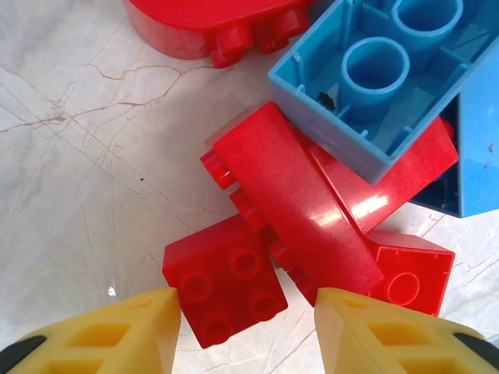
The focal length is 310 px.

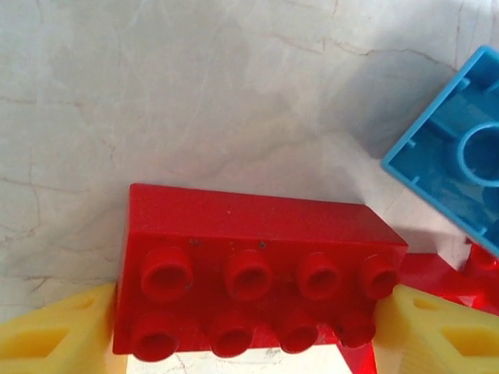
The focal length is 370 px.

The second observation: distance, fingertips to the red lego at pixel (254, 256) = 1.1 inches.
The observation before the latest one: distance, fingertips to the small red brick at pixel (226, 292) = 0.3 inches.
